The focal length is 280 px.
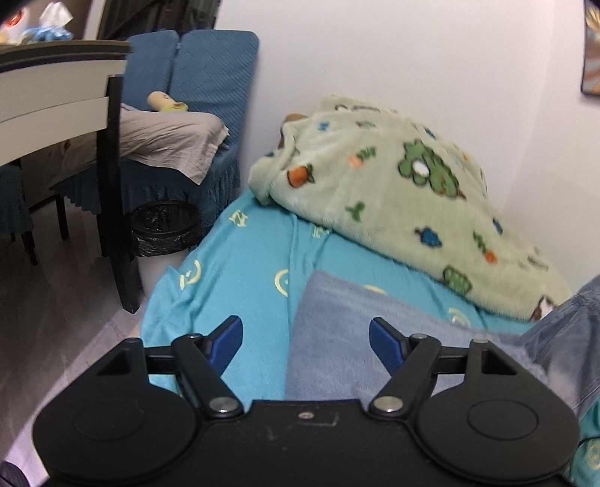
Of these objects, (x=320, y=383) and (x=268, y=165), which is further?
(x=268, y=165)

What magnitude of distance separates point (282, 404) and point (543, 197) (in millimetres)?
1228

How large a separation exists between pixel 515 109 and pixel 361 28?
739 mm

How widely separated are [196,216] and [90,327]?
0.477 metres

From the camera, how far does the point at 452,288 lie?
0.483 meters

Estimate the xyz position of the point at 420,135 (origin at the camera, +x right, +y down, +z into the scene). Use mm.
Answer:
(313, -335, 671)

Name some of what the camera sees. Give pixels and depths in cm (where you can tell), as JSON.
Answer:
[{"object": "pale blue fleece cloth", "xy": [338, 337]}, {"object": "black bin", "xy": [165, 229]}, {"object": "green cartoon-print blanket", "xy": [394, 195], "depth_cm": 54.5}, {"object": "blue-covered chair", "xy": [203, 94], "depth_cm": 89.0}, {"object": "table leg", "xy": [113, 187], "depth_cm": 51.3}, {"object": "turquoise bedsheet", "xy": [244, 270], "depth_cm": 40.8}]

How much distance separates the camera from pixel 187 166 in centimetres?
65.4

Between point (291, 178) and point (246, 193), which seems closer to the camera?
point (291, 178)

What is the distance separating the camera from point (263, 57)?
0.889 meters

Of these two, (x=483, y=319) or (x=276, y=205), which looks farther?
(x=276, y=205)

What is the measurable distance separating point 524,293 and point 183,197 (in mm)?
946

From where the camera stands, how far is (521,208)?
937 mm

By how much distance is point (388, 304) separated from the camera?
1.124 ft

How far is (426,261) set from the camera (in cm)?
49.7

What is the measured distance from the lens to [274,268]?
0.429m

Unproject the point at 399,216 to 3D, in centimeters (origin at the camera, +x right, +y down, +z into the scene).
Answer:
(18.3, -8.0, 53.1)

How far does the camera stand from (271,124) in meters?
1.032
